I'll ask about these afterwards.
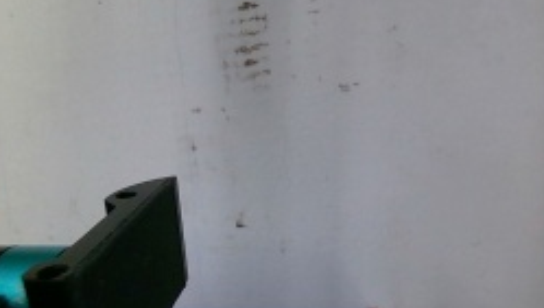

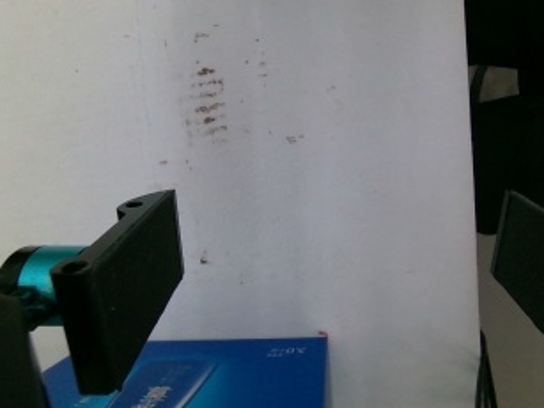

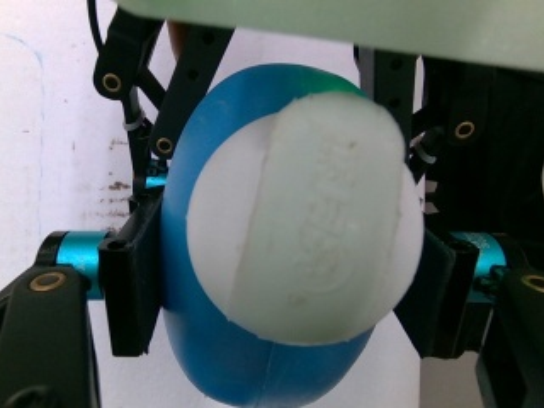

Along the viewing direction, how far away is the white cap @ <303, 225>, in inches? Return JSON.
{"result_in": 2.4}
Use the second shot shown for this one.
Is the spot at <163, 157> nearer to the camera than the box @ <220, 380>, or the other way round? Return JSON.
{"result": "box @ <220, 380>"}
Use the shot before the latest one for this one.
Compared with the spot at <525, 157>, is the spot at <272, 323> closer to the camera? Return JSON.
{"result": true}
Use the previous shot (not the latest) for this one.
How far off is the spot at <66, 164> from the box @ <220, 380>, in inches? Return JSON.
{"result_in": 10.1}
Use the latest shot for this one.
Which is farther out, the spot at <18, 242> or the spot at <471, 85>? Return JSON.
{"result": "spot at <18, 242>"}
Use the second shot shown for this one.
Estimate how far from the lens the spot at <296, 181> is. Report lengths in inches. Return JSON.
{"result_in": 14.2}
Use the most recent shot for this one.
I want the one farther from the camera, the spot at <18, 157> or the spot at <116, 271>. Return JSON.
{"result": "spot at <18, 157>"}
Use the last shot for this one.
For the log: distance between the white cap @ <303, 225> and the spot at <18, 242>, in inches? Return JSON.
{"result_in": 11.5}
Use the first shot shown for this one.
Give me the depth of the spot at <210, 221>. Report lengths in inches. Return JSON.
{"result_in": 16.3}
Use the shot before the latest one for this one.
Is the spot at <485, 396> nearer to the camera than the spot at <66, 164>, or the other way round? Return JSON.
{"result": "spot at <485, 396>"}
